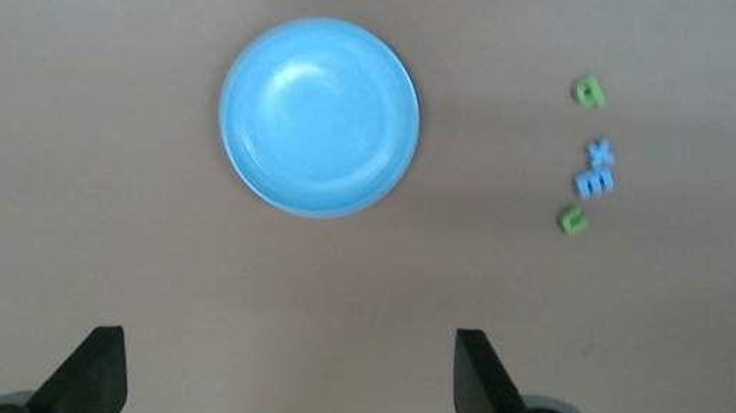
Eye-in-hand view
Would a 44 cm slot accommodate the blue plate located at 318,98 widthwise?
Yes

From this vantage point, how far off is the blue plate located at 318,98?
58.5 cm

